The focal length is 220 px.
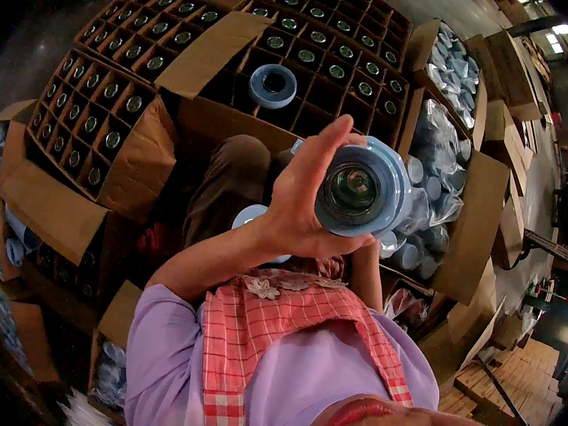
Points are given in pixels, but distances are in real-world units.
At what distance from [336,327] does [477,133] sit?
1108mm

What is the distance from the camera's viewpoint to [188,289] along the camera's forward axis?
0.239 meters

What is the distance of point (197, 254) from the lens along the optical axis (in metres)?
0.244

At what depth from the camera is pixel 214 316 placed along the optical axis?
0.198m

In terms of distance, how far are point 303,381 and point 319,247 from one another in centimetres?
12.9

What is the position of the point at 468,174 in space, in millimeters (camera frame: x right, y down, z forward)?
(796, -169, 695)

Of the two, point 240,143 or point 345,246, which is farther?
point 240,143

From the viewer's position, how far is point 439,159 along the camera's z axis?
0.635 meters

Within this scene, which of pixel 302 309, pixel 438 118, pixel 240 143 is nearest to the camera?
pixel 302 309

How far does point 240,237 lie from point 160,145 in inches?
19.02

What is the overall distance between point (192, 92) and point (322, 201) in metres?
0.454

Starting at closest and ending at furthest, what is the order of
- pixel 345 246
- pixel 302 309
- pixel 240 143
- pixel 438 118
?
pixel 345 246 → pixel 302 309 → pixel 240 143 → pixel 438 118

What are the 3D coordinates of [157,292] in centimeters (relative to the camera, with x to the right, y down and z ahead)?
(-16.0, 10.0, 23.2)

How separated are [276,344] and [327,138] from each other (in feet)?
0.614

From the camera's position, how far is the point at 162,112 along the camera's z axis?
0.500m

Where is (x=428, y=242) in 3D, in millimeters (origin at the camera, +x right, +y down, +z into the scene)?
(547, 110, 697)

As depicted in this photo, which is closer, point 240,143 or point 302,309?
point 302,309

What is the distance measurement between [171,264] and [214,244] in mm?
76

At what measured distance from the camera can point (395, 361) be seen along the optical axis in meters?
0.191

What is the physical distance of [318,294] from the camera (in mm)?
262

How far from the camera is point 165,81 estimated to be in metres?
0.461

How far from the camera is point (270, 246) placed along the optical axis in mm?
220
